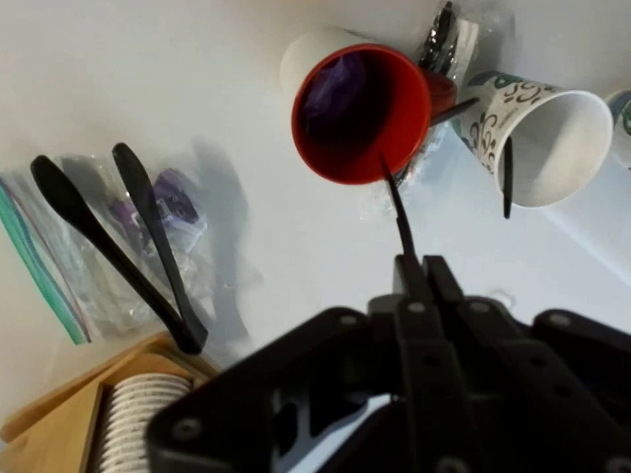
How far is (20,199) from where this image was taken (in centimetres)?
38.2

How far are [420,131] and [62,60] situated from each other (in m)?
0.250

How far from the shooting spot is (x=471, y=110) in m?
0.370

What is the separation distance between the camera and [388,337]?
0.400 feet

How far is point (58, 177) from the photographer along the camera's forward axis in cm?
36.9

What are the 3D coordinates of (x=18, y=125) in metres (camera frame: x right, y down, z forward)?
(-0.214, -0.080, 0.356)

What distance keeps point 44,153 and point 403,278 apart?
32.8cm

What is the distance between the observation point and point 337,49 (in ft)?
0.902

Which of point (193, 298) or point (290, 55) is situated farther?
point (193, 298)

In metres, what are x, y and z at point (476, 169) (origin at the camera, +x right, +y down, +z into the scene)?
(0.155, -0.065, 0.460)

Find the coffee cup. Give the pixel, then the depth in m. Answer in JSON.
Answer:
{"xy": [488, 135], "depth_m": 0.340}

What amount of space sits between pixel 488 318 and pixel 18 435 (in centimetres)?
54.0

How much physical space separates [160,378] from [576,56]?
1.571 feet

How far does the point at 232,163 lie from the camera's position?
40.5cm

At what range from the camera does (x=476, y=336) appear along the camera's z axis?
0.113 m

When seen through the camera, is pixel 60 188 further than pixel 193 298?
No

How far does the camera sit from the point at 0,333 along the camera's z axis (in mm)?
449

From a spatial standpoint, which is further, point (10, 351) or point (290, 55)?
point (10, 351)
